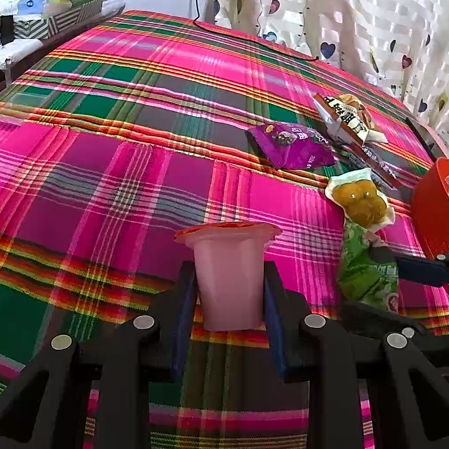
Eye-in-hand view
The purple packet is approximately 0.04 m in width.
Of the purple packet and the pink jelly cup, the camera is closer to the pink jelly cup.
